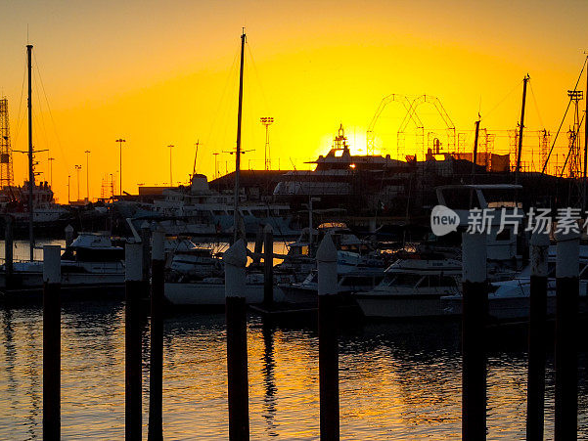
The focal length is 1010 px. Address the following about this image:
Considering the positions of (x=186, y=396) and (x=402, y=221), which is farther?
(x=402, y=221)

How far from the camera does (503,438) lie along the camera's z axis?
68.6 feet

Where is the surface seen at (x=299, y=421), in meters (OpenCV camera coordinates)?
(0.13, 4.49, 22.50)

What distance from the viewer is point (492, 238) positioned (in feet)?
145

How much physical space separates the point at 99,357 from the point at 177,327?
24.6ft

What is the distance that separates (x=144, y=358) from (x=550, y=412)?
12833 mm

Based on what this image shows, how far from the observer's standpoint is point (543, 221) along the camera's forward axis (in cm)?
2476

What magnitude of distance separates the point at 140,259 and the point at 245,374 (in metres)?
3.39

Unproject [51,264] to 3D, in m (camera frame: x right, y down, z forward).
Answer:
(-3.94, 0.72, 16.27)

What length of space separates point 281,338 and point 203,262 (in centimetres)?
1325

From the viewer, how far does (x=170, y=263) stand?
50212 mm

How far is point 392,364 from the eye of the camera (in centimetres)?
3037

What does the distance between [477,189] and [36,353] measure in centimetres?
2405

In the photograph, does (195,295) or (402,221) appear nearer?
(195,295)

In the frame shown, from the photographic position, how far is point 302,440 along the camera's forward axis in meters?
20.6

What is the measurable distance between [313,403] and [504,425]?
4.81 m

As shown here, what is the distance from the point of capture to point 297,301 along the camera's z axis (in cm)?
4107

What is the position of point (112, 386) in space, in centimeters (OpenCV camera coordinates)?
(-475, 435, 2622)

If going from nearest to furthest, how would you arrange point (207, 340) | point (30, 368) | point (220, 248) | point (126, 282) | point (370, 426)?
1. point (126, 282)
2. point (370, 426)
3. point (30, 368)
4. point (207, 340)
5. point (220, 248)

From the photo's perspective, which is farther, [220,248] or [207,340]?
[220,248]

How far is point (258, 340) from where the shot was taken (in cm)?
3532

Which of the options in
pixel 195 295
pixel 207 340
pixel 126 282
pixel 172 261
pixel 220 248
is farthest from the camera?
pixel 220 248

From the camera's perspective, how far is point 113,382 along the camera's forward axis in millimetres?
26792
